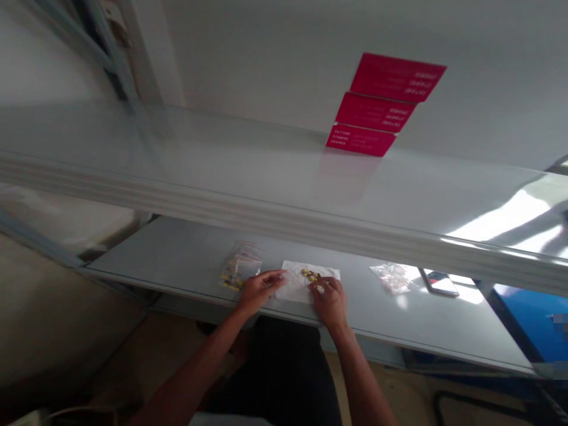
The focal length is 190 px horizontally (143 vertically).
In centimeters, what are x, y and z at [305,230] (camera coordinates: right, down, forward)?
(2.0, 2.1, 17.0)

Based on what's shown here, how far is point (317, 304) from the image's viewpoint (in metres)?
0.441

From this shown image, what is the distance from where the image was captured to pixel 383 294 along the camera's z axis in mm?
517

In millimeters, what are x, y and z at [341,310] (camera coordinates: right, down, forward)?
(131, 291, 415)

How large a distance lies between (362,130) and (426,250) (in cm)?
26.5

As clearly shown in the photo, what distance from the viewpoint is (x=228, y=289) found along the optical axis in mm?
478

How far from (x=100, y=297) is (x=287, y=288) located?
25.11 inches

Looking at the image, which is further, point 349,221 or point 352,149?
point 352,149

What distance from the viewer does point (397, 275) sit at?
22.04 inches

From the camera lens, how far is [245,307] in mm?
392

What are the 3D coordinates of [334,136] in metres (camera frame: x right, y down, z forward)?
(0.087, -0.172, 0.321)

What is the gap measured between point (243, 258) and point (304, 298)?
0.219m

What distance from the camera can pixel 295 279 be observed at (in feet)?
1.703

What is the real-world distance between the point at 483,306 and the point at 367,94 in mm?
787

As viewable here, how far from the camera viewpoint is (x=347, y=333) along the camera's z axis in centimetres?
38.3

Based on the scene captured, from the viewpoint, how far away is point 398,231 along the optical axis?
0.503ft

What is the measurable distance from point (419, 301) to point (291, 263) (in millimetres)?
384

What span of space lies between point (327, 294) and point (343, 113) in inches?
18.88

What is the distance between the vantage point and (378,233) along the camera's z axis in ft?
0.511
